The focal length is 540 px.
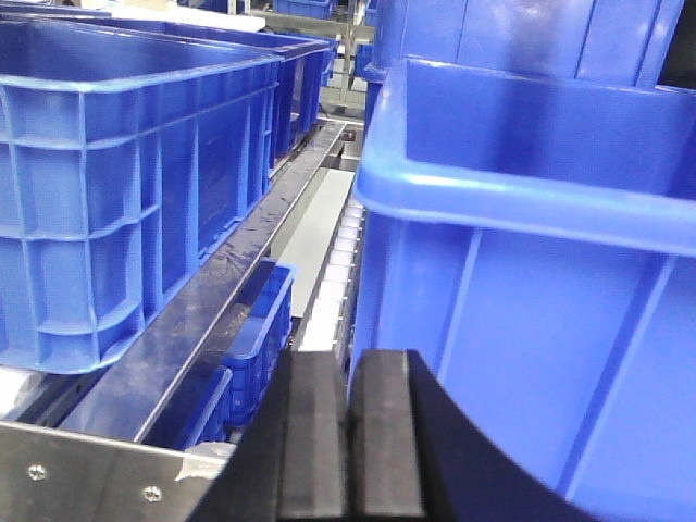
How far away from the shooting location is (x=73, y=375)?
1.046 feet

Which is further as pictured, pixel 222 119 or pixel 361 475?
pixel 222 119

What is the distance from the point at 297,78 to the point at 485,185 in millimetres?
730

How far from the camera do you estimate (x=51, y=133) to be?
25.6 centimetres

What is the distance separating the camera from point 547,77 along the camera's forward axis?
0.612m

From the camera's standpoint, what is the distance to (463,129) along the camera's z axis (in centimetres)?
62.2

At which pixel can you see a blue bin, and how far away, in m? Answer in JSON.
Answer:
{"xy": [522, 284], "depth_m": 0.209}

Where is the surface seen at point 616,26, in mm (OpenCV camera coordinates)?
(288, -237, 587)

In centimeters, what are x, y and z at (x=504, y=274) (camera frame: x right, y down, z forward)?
(5.9, 1.1, 20.7)

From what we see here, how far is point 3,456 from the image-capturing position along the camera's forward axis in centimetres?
26.5

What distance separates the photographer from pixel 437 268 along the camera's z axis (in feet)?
0.692

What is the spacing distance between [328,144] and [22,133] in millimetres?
717

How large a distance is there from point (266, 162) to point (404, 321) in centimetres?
43.2

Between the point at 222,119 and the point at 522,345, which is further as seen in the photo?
the point at 222,119

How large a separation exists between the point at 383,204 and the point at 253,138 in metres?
0.397

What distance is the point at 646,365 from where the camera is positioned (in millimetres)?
222

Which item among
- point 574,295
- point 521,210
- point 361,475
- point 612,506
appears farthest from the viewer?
point 612,506

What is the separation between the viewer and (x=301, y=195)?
637 millimetres
